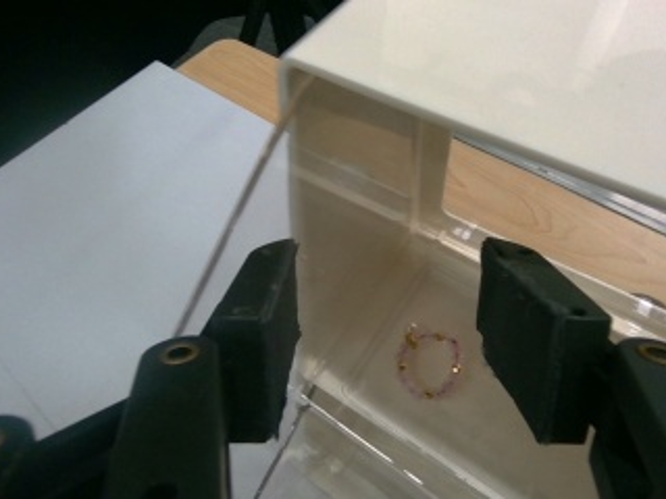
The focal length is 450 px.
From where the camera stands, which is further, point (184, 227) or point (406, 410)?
point (184, 227)

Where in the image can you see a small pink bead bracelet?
(431, 362)

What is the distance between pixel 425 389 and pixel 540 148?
118 millimetres

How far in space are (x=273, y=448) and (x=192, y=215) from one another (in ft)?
0.678

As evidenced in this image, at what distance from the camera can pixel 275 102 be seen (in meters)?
0.485

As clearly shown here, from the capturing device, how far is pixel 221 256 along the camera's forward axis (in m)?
0.368

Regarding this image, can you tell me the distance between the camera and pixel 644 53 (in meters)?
0.080

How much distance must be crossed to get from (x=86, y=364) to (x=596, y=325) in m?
0.347

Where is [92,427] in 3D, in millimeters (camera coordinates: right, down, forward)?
(-33, 25, 64)

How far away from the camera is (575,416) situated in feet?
0.244

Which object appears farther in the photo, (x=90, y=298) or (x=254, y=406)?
(x=90, y=298)

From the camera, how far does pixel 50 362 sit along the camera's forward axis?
334 mm

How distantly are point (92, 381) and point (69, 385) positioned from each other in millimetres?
16

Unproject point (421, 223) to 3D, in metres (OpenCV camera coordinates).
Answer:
(0.039, -0.012, 0.200)

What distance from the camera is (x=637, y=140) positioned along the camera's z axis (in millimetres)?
68

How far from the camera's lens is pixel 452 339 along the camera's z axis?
0.568 ft

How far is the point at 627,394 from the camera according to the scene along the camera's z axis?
62mm

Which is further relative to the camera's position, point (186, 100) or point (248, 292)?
point (186, 100)
